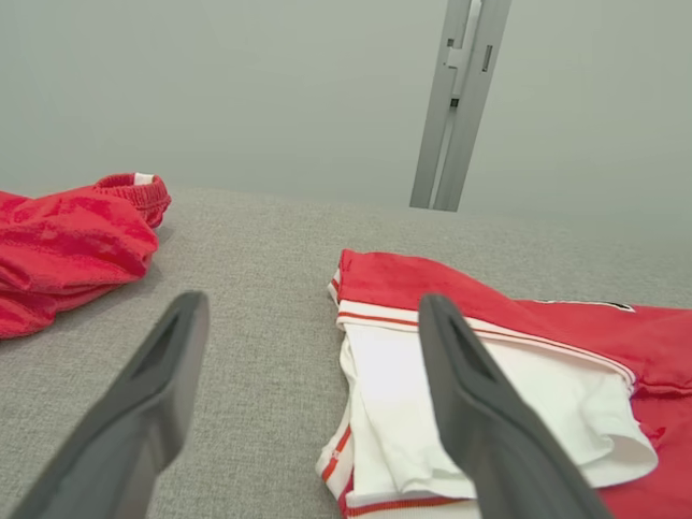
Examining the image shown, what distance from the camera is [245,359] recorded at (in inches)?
11.58

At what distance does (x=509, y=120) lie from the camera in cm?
81.5

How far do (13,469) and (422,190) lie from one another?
73.9cm

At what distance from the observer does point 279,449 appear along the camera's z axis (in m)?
0.246

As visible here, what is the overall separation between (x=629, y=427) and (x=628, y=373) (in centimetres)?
4.4

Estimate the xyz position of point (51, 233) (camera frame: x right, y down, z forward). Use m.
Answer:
(-0.176, -0.016, 0.299)

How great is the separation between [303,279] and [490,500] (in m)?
0.302

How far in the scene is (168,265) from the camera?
37.1cm

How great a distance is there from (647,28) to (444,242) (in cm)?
53.9

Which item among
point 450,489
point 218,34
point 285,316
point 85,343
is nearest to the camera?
point 450,489

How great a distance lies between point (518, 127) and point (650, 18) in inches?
8.44

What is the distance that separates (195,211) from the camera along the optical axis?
1.527 ft

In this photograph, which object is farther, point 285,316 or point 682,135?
point 682,135

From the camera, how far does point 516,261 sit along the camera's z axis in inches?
17.46

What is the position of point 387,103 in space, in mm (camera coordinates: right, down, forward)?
(61, -233, 803)

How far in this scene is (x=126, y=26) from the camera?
2.421 feet

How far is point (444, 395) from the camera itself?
3.53 inches

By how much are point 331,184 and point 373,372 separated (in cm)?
61.3

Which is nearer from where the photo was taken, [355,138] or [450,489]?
[450,489]

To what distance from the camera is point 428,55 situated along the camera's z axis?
2.540 feet

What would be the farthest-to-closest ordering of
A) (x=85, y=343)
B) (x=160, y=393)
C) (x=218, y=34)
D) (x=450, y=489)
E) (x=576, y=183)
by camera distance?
(x=576, y=183)
(x=218, y=34)
(x=85, y=343)
(x=450, y=489)
(x=160, y=393)

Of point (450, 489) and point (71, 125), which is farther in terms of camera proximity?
point (71, 125)

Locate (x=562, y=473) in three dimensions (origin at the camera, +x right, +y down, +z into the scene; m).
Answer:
(0.028, 0.028, 0.069)
